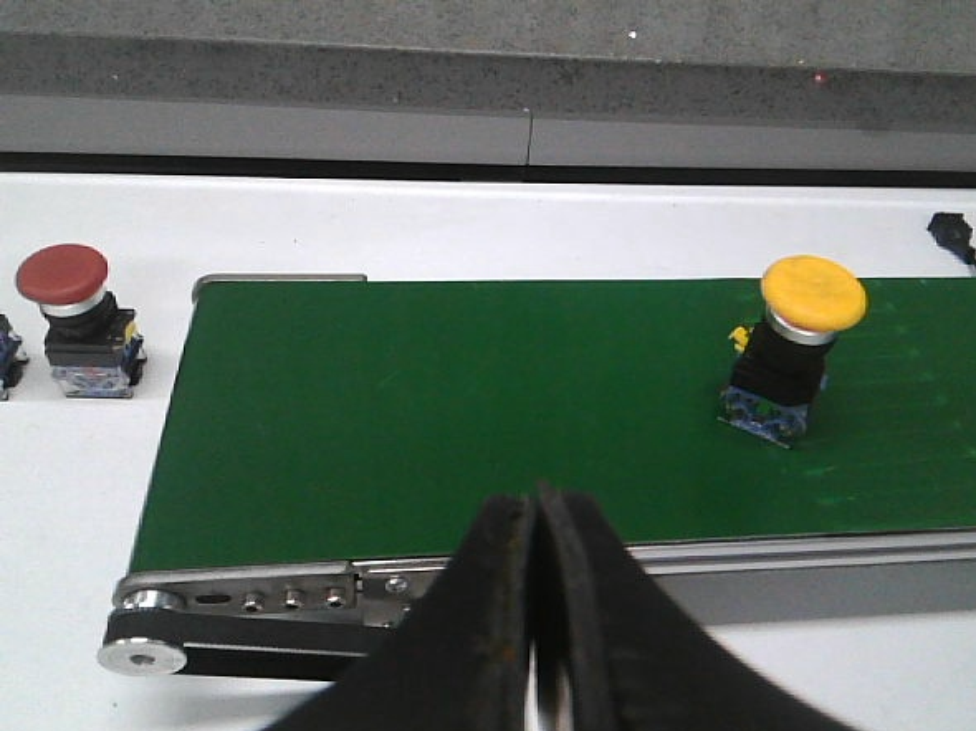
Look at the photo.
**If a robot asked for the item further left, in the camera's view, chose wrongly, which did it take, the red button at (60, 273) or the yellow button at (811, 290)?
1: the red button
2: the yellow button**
2

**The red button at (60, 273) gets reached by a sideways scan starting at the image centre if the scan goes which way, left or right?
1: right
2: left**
2

